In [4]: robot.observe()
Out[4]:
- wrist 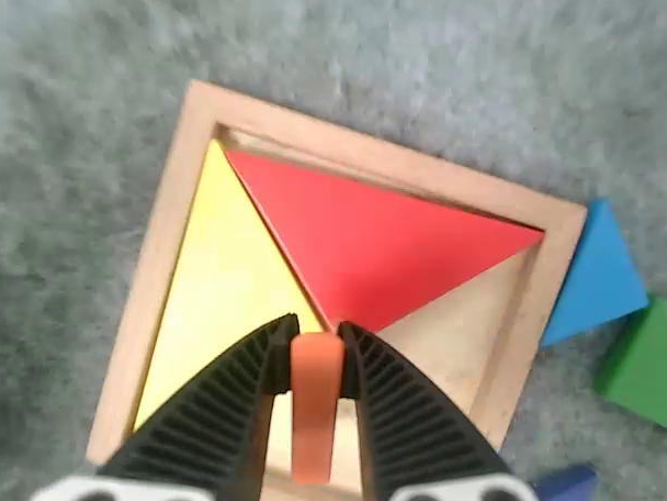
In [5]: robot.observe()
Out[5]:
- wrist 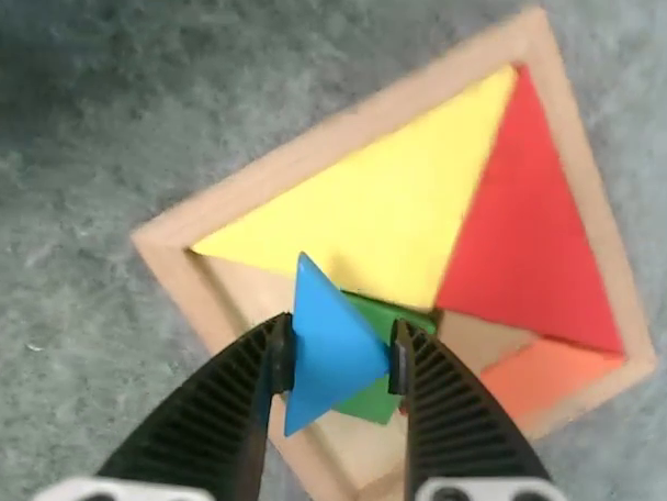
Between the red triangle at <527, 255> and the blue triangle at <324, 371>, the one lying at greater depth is the red triangle.
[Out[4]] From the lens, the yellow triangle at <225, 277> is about 15.3 cm away.
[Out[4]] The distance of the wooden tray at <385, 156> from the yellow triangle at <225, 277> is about 6.1 cm.
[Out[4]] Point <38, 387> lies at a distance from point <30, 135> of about 8.1 cm.
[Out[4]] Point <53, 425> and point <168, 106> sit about 11.1 cm from each other.
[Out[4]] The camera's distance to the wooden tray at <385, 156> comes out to 14.7 cm.
